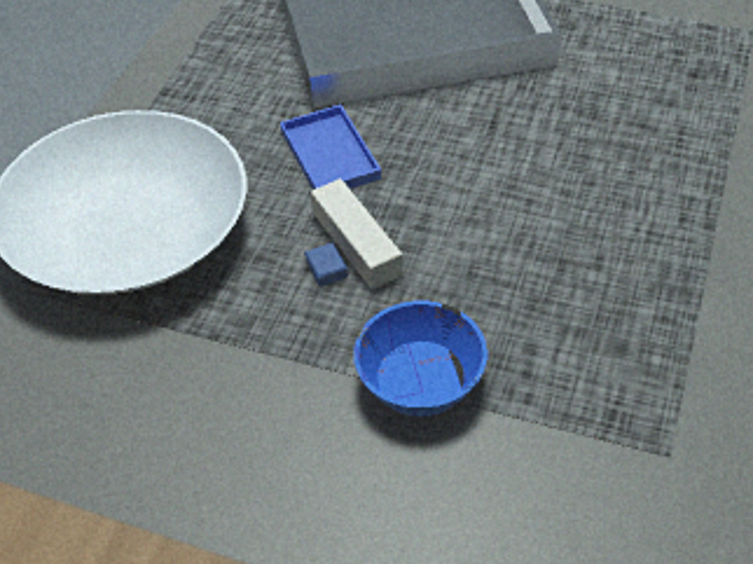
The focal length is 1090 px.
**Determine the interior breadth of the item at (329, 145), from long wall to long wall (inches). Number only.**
2

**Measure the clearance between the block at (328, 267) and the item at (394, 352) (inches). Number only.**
2

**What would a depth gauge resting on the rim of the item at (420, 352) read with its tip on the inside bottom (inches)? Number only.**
1

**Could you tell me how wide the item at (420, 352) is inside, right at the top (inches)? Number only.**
3

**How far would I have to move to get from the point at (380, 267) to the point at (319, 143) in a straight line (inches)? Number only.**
6

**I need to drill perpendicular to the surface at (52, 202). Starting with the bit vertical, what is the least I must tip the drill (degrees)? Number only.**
31

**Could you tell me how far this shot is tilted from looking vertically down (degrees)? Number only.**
41

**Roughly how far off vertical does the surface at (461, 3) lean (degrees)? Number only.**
90

